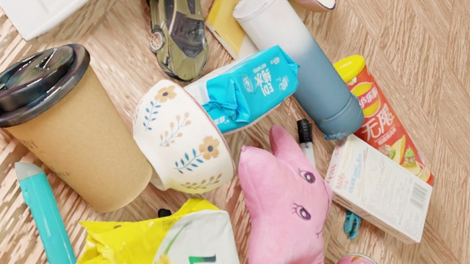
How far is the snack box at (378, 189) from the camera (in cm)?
99.7
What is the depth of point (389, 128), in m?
1.024
